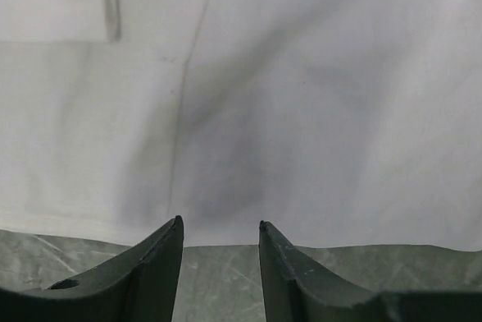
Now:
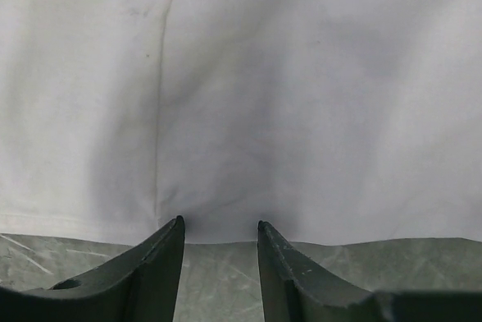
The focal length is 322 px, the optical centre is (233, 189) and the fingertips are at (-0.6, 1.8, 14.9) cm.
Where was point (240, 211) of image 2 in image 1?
[241, 216]
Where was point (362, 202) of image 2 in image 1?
[345, 211]
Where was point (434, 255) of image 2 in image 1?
[409, 261]
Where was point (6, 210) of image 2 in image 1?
[45, 214]
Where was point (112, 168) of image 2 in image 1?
[136, 180]
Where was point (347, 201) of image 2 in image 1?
[332, 210]
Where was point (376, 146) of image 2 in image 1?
[355, 164]
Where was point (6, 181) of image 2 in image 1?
[47, 190]
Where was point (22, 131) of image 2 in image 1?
[66, 148]
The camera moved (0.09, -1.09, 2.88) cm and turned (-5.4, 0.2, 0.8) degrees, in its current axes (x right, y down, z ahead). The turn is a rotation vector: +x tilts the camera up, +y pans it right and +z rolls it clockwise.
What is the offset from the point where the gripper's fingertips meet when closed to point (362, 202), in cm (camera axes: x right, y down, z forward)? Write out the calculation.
In image 1: (345, 211)
Lens distortion: small
With the camera's turn undone = (345, 211) rotated by (5.4, -0.2, -0.8) degrees = (344, 179)
Parallax in y = 179 - 202 = -23 px
Pixels from centre = 179 - 189 = -10 px
Depth = (focal length * move down - pixels from centre * move ahead) / parallax = (322 * (-1.09) - (-10) * 2.88) / (-23) = (-350.98 - (-28.8)) / (-23) = -322.18 / (-23) = 14.0 cm
Right of the camera = (x - centre x) * depth / focal length = (362 - 233) * 14.0 / 322 = 5.6 cm
Down from the camera = (y - centre y) * depth / focal length = (202 - 189) * 14.0 / 322 = 0.6 cm
Offset = (right, down, depth) - fingertips = (5.6, 0.6, 14.0) - (-0.6, 1.8, 14.9) = (6.2, -1.2, -0.9) cm
Would closing now pinch that exact spot? no
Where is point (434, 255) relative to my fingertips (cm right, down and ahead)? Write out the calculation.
In image 1: (409, 261)
Lens distortion: small
With the camera's turn undone = (409, 261) rotated by (5.4, -0.2, -0.8) degrees = (406, 227)
Parallax in x = 406 - 434 = -28 px
Pixels from centre = 406 - 233 = 173 px
Depth = (focal length * move right - pixels from centre * move ahead) / parallax = (322 * 0.09 - 173 * 2.88) / (-28) = (28.98 - 498.24) / (-28) = -469.26 / (-28) = 16.8 cm
Right of the camera ≈ 10.7 cm
Down from the camera ≈ 3.5 cm
Offset = (right, down, depth) - fingertips = (10.7, 3.5, 16.8) - (-0.6, 1.8, 14.9) = (11.3, 1.7, 1.9) cm
Would closing now pinch that exact spot? no
